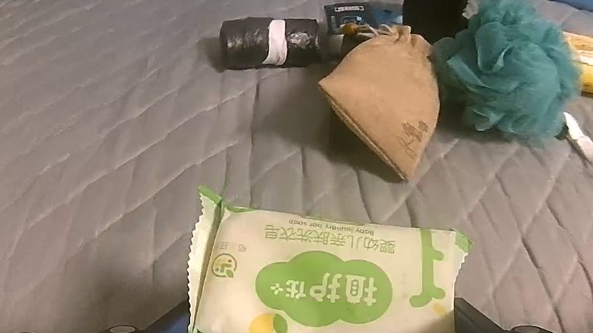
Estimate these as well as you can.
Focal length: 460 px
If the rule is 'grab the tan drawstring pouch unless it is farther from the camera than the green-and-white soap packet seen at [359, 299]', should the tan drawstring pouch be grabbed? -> no
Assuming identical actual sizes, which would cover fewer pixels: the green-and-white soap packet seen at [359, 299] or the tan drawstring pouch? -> the tan drawstring pouch
